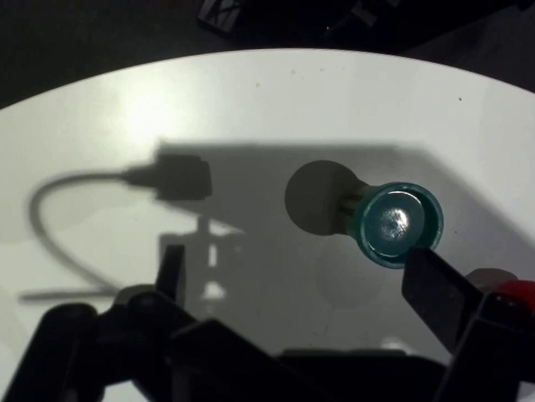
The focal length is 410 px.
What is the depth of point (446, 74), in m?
0.281
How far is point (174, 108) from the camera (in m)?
0.273
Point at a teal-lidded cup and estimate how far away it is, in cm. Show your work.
Position in the image: (392, 211)
Edge pixels: (353, 237), (440, 206)
Size in pixels = sqrt((440 - 353)**2 + (237 - 206)**2) = 92 px
Actual size ~ 5.3 cm
Depth = focal length * actual size / size in pixels = 410 * 5.3 / 92 = 23.6 cm
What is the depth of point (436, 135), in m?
0.286
